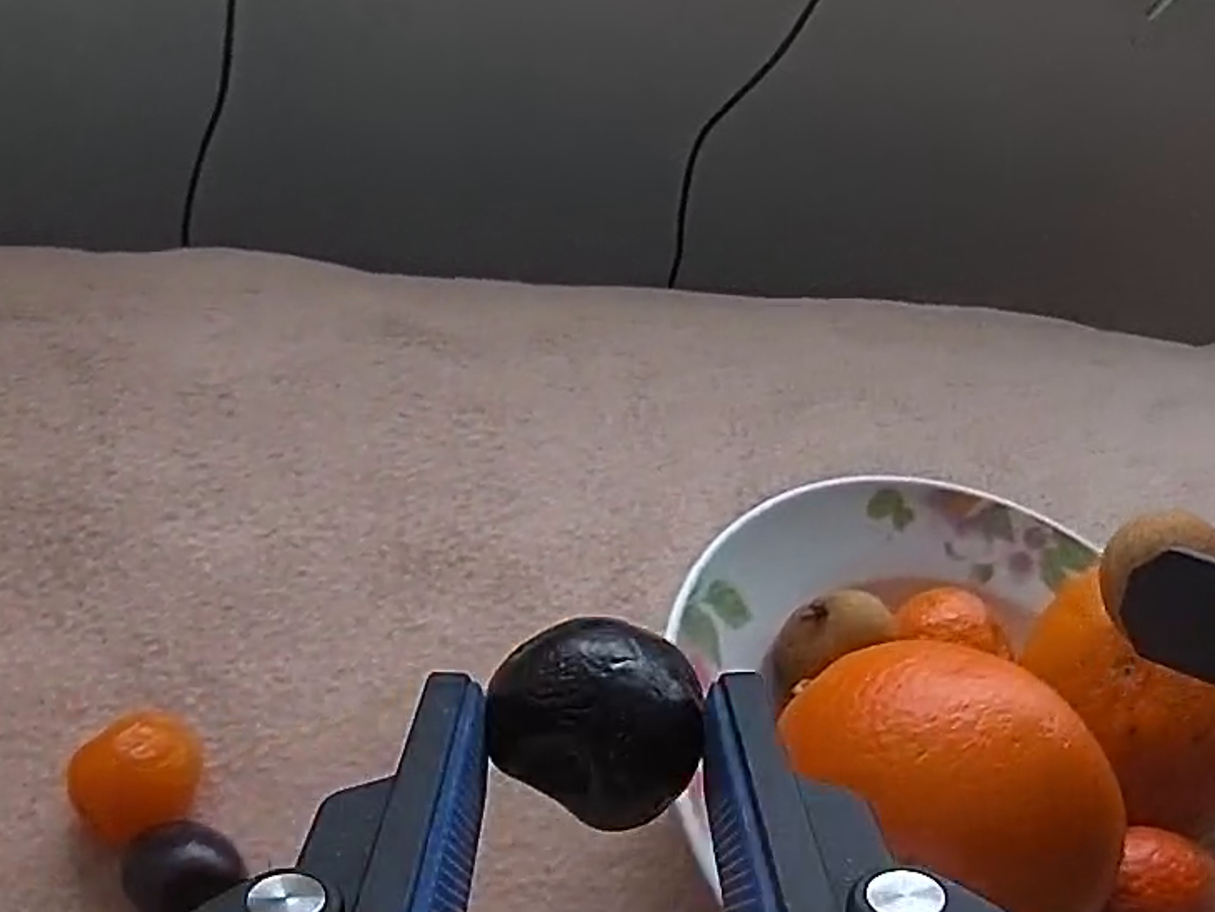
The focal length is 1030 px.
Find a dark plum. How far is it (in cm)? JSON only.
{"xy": [182, 871], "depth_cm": 15.8}
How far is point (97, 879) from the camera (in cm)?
17.0
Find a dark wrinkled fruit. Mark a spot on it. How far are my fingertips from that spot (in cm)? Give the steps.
Where the fingertips would meet: at (593, 706), depth ~ 13.1 cm
Dark wrinkled fruit: at (594, 721), depth ~ 11.7 cm
Ahead = object depth - fingertip depth = 11.7 - 13.1 = -1.4 cm
Right of the fingertips ~ 0.0 cm
Down from the fingertips ~ -0.2 cm
Total distance = sqrt(ahead**2 + right**2 + down**2) = sqrt((-1.4)**2 + 0.0**2 + (-0.2)**2) = 1.4 cm
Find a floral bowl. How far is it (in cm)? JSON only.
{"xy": [790, 521], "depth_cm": 25.6}
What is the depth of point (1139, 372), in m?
0.439
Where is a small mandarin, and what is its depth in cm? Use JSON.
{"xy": [135, 771], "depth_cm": 17.1}
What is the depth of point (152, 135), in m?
0.407
